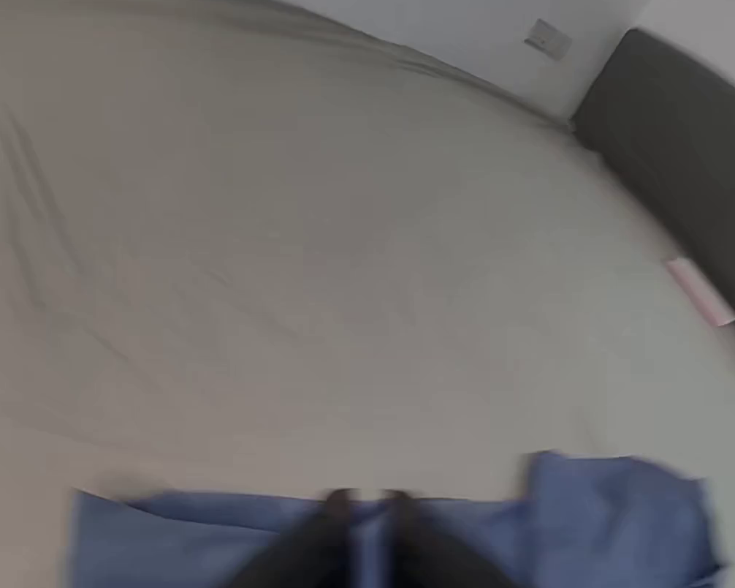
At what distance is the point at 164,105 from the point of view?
1.473 feet

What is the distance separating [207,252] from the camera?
0.32m

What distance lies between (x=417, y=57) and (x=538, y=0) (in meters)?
0.50

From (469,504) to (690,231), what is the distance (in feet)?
3.78

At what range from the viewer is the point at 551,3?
1112 millimetres

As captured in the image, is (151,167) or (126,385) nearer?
(126,385)

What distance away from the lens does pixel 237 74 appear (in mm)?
585

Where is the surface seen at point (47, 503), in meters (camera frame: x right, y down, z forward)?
(-0.171, 0.108, 0.159)

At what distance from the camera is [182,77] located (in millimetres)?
519

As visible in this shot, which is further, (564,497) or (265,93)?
(265,93)

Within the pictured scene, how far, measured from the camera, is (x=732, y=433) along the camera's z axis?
44.6cm

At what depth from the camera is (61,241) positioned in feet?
0.88

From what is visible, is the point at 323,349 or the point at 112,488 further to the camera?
the point at 323,349

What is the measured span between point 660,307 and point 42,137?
0.92 metres

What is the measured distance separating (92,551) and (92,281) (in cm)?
18.6

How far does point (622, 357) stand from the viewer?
0.45 meters

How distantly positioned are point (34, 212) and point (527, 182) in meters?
0.74

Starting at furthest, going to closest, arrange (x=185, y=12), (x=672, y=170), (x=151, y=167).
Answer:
1. (x=672, y=170)
2. (x=185, y=12)
3. (x=151, y=167)

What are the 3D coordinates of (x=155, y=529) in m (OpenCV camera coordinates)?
(-0.101, 0.110, 0.160)

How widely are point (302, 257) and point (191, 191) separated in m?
0.13

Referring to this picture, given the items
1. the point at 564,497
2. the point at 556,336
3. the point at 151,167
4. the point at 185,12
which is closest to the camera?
the point at 564,497

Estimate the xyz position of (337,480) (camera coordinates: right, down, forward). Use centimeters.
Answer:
(-1.8, 11.3, 23.4)

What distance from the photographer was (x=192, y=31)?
2.234 ft
